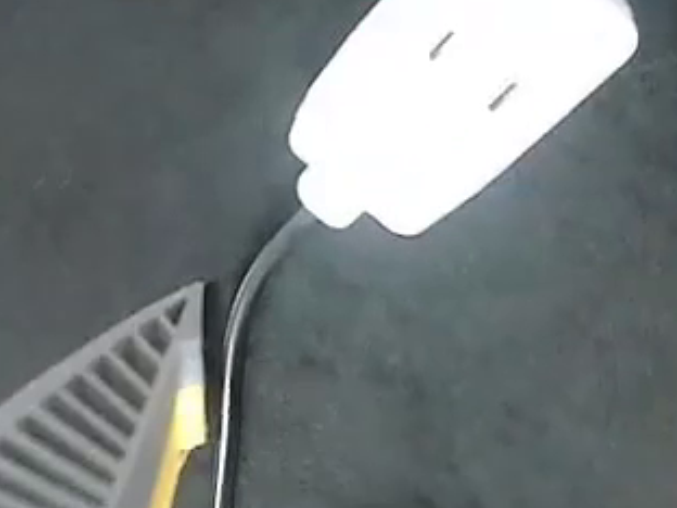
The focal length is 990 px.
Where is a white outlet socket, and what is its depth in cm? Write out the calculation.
Location: (465, 66)
Edge pixels: (370, 11), (522, 153)
Span in the image = sqrt((522 - 370)^2 + (153 - 11)^2) = 208 px
True span ≈ 3.2 cm
Depth = focal length * true span / span in the image = 990 * 3.2 / 208 = 15.2 cm
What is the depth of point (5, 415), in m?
0.10
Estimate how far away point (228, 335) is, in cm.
18.8
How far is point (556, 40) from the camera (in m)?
0.14
